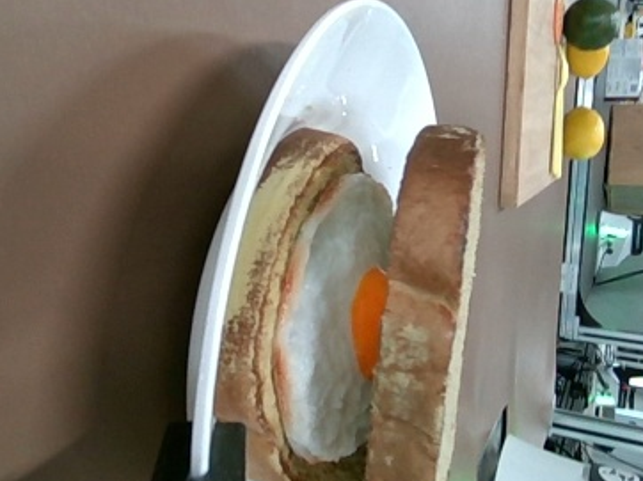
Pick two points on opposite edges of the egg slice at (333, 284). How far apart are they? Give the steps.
Actual size ≈ 7.8 cm
Opposite edges: (313, 461), (346, 177)
Apparent size = √((346 − 313)² + (461 − 177)²) = 286 px
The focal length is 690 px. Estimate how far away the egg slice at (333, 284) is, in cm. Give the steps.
Distance from the camera = focal length × actual size / apparent size = 690 × 7.8 / 286 = 18.8 cm
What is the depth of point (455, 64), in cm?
46.0
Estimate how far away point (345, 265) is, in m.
0.190
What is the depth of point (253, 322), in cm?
16.9
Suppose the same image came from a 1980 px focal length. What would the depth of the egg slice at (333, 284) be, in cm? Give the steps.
Distance from the camera = focal length × actual size / apparent size = 1980 × 7.8 / 286 = 54.0 cm
